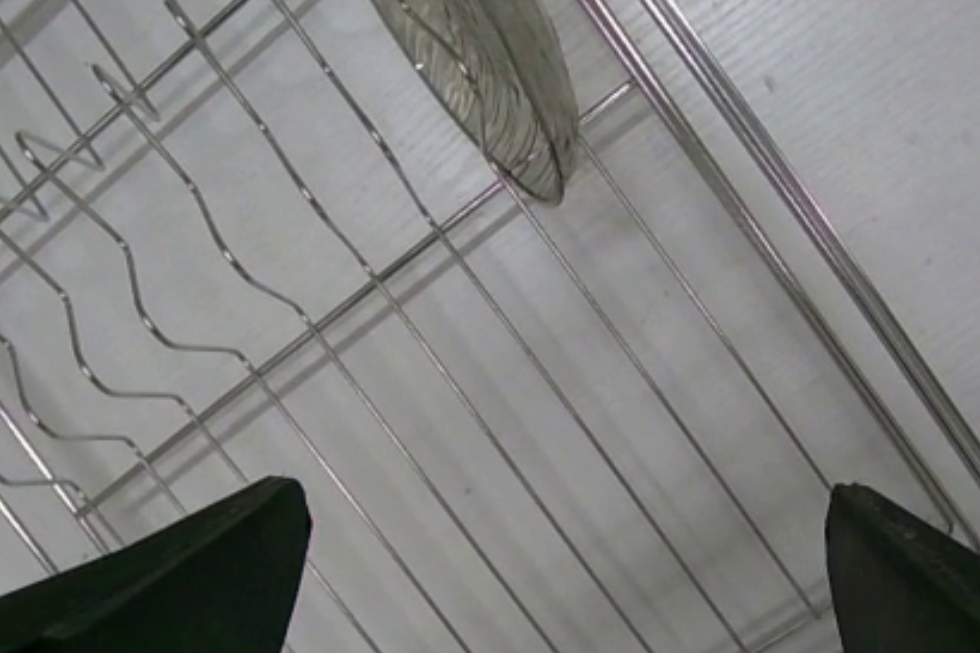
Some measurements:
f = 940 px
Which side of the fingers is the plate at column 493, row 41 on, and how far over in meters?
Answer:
0.020 metres to the left
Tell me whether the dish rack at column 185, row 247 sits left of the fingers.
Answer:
yes
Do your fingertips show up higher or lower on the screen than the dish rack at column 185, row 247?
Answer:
lower
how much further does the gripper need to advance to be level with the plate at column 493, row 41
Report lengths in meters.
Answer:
about 0.127 metres
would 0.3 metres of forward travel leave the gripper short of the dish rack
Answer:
no
